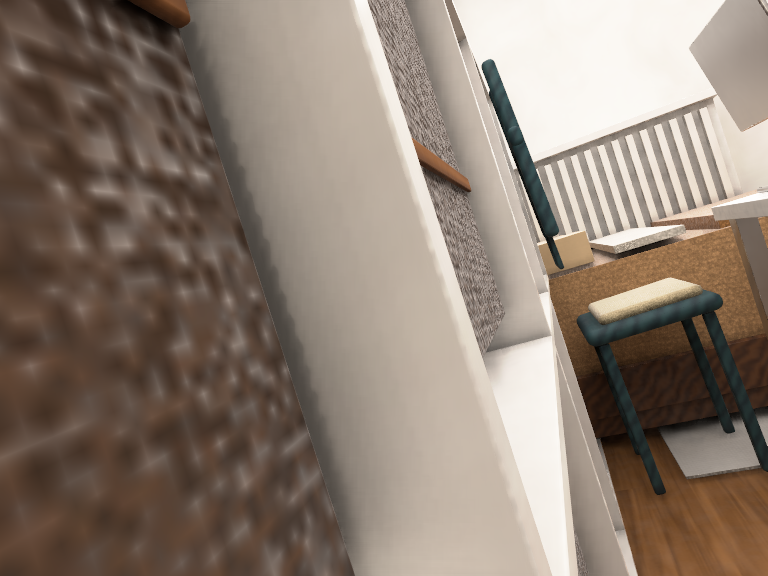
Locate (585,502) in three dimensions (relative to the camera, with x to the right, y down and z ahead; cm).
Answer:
(29.2, 31.1, 72.9)

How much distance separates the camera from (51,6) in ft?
0.358

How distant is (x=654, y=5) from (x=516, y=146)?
2088mm

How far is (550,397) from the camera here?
1.477 feet

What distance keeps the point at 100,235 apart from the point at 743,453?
1.851 meters

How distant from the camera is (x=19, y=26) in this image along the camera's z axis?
0.328 ft

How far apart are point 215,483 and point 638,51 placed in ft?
11.104

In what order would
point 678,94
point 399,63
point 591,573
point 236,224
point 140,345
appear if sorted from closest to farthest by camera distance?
point 140,345, point 236,224, point 399,63, point 591,573, point 678,94

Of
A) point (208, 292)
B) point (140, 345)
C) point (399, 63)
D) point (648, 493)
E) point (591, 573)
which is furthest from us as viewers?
point (648, 493)

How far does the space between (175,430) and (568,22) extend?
3.416 meters

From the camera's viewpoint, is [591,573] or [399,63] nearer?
[399,63]

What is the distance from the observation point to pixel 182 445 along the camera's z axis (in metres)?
0.107

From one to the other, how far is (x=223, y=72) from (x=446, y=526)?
0.554 feet

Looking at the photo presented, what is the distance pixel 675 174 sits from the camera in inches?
103.83

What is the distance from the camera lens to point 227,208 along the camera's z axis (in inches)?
5.85

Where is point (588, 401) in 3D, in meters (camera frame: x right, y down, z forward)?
(0.737, 0.409, 1.813)

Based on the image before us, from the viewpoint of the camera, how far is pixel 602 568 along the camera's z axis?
0.731 m

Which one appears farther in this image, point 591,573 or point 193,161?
point 591,573

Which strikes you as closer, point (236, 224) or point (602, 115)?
point (236, 224)

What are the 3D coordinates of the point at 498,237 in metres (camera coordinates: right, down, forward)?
(0.166, -0.073, 0.729)

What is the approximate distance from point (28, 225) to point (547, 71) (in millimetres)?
3328

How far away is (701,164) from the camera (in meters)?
2.597

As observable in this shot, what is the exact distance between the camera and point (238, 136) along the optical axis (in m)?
0.172
